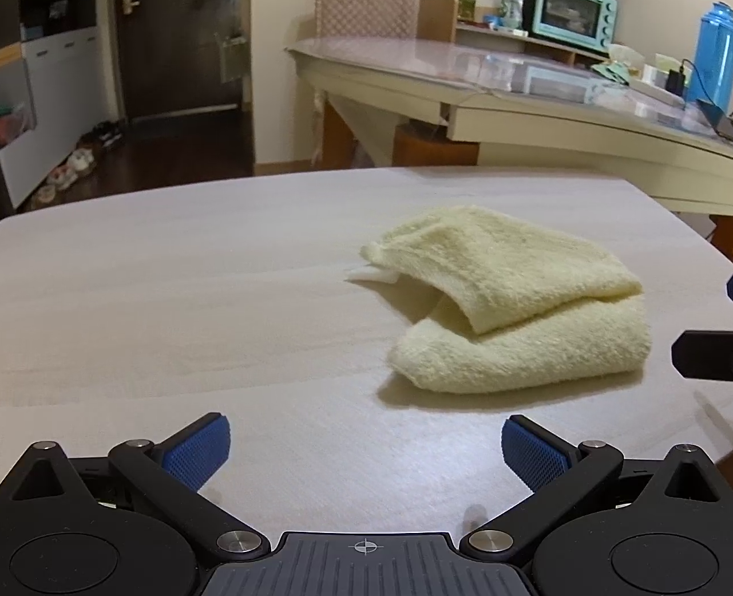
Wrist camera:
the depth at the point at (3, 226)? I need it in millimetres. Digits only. 342
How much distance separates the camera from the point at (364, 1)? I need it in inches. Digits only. 57.1
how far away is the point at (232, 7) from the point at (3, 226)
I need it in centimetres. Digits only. 313.5
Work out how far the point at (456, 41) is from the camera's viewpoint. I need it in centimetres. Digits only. 158.5
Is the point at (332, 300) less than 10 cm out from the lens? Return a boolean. false
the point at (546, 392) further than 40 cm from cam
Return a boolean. false
